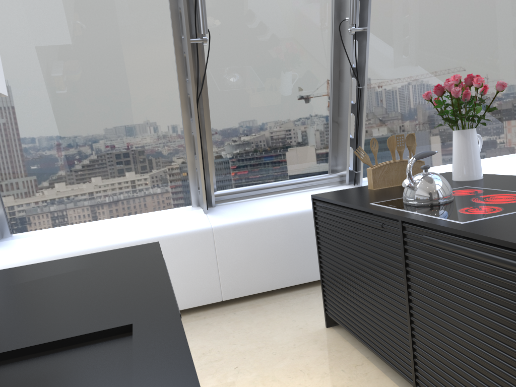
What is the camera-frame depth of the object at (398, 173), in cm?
268.0
